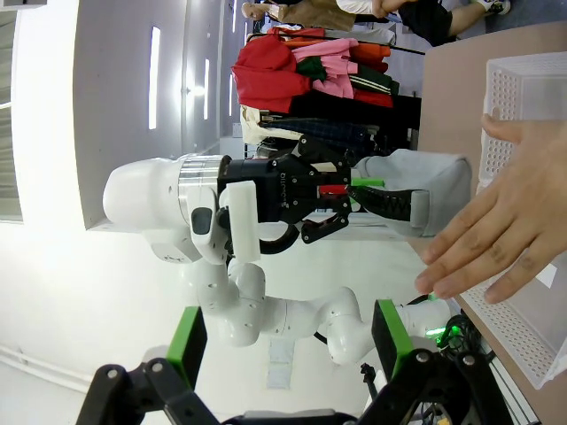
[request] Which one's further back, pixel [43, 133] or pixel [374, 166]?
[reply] pixel [43, 133]
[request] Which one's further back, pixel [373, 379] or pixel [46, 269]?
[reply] pixel [46, 269]
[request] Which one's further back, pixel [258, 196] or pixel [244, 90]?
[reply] pixel [244, 90]
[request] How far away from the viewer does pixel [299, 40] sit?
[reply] about 165 cm
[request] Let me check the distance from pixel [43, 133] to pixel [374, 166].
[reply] about 221 cm
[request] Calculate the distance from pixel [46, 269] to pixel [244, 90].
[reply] about 203 cm
